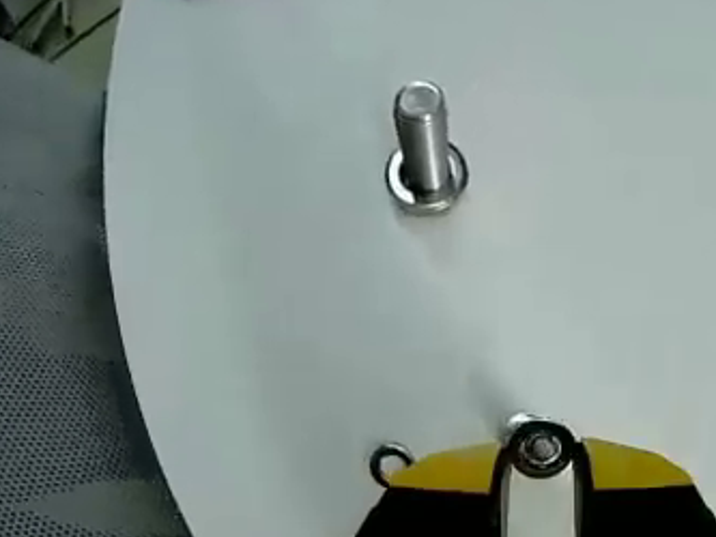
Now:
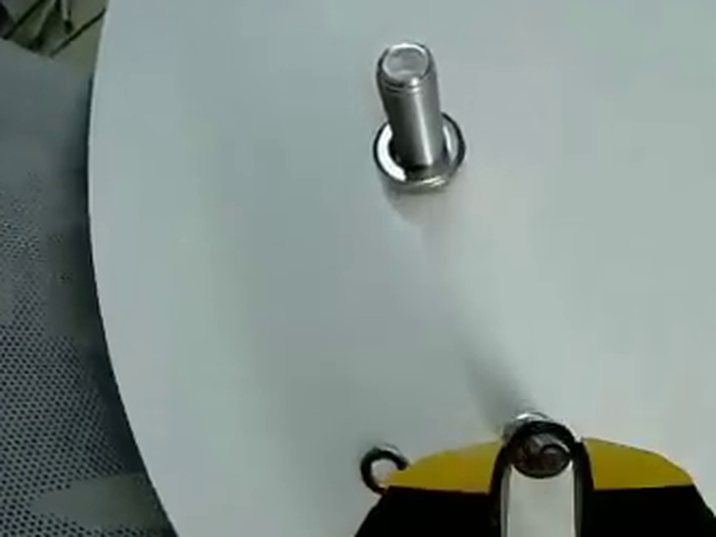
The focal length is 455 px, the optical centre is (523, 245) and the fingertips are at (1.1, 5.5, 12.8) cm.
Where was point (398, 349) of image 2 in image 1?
[405, 356]
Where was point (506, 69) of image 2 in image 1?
[506, 99]
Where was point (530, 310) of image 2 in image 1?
[526, 322]
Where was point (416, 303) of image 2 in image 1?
[421, 315]
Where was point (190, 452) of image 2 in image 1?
[204, 454]
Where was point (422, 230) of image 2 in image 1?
[427, 249]
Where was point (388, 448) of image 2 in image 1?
[395, 446]
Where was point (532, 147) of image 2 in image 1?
[529, 172]
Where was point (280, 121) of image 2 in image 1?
[294, 143]
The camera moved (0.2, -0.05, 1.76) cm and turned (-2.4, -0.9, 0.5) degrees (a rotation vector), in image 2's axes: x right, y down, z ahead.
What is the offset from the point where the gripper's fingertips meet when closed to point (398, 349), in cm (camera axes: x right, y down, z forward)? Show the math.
Match in image 1: (405, 356)
Lens distortion: small
Without the rotation = (405, 356) rotated by (2.4, 0.9, -0.5) degrees = (415, 337)
Shift in x = 415 - 398 = 17 px
Pixels from centre = 415 - 523 = -108 px
Depth = (focal length · move right - pixels from centre · move ahead) / shift = (455 · 0.2 - (-108) · 1.76) / 17 = (91 - (-190.08)) / 17 = 281.08 / 17 = 16.5 cm
Right of the camera ≈ -4.7 cm
Down from the camera ≈ 3.9 cm
From the fingertips = (right, down, depth) - fingertips = (-4.7, 3.9, 16.5) - (1.1, 5.5, 12.8) = (-5.8, -1.6, 3.7) cm
Is that point where the fingertips would close? no
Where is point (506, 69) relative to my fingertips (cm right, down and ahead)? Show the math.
Match in image 1: (506, 99)
Lens distortion: too large to triangulate
Estimated depth ≈ 21.7 cm
Right of the camera ≈ -0.9 cm
Down from the camera ≈ -8.9 cm
From the fingertips = (right, down, depth) - fingertips = (-0.9, -8.9, 21.7) - (1.1, 5.5, 12.8) = (-2.0, -14.4, 8.9) cm
Is that point where the fingertips would close? no
